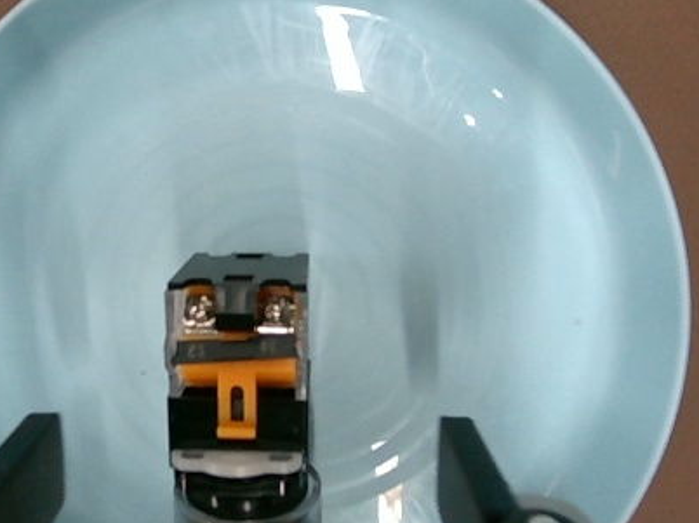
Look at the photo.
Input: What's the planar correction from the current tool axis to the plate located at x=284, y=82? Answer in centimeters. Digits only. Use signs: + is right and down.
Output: (0.8, -9.1)
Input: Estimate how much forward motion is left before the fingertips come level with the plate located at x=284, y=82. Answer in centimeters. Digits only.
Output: 0.9
